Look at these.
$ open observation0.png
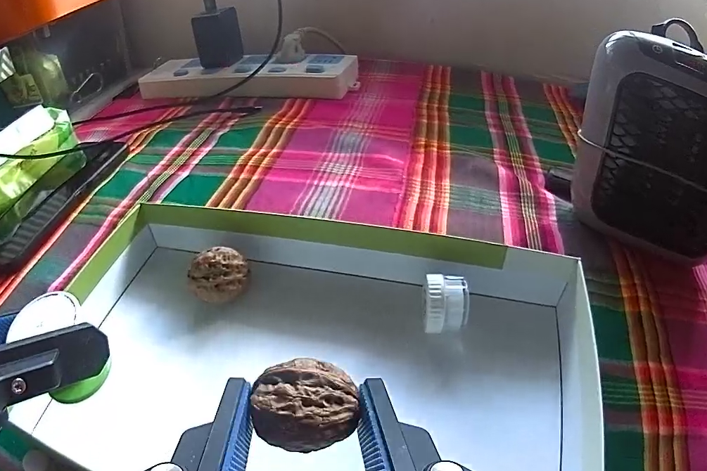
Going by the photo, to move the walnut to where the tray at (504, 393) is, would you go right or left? right
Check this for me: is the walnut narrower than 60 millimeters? yes
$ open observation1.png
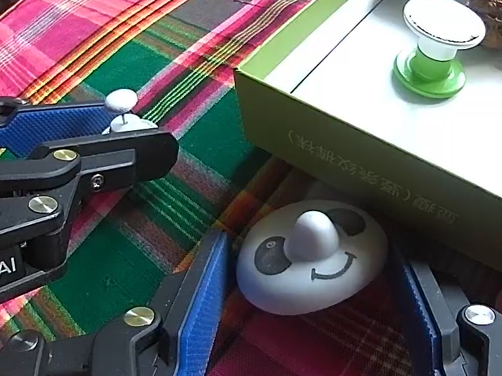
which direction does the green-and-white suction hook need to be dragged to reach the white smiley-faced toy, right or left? left
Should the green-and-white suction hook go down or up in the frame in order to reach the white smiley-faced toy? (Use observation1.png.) down
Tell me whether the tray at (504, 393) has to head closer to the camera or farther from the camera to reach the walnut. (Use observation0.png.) closer
